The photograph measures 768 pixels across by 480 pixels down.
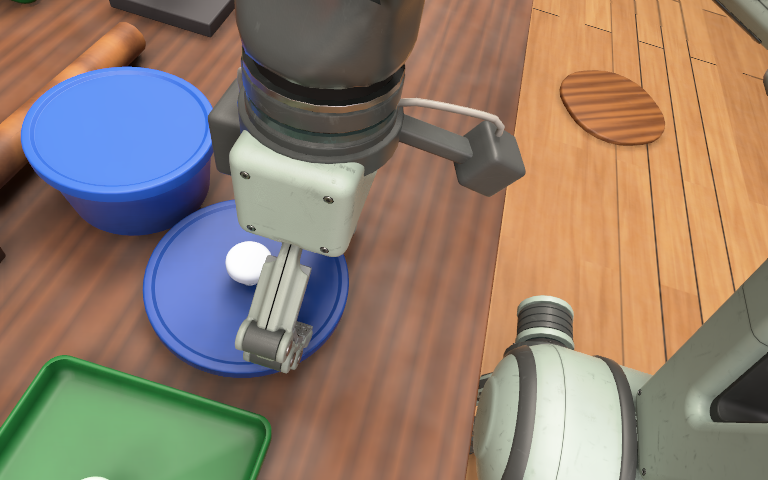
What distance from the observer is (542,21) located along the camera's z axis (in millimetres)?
2372

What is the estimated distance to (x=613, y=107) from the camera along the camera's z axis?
204.8cm

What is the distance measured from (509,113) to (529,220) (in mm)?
1220

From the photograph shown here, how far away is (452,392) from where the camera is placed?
327 mm

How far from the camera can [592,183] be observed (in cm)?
181.3

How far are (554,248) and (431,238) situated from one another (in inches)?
51.97

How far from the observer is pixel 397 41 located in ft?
0.554

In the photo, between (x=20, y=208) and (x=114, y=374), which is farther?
(x=20, y=208)

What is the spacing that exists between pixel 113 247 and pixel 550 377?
1.781ft

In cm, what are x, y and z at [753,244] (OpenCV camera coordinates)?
(129.0, 1.6, 178.1)

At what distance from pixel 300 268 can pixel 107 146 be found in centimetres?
16.9

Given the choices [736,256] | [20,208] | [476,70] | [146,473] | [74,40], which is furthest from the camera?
[736,256]

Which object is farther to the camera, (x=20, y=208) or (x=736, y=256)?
(x=736, y=256)

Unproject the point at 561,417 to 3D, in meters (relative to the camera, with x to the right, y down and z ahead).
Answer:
(0.219, 0.219, 0.629)

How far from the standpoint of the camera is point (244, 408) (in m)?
0.300

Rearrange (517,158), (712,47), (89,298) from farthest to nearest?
(712,47) > (89,298) > (517,158)

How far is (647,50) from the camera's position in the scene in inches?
94.08

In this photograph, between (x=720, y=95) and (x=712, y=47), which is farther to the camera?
(x=712, y=47)

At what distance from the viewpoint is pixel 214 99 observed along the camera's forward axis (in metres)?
0.437

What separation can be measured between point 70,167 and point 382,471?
10.10 inches

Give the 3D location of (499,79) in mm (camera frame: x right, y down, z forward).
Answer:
(119, -165, 524)

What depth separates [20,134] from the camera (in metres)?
0.342

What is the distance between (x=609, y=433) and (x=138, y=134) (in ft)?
1.997
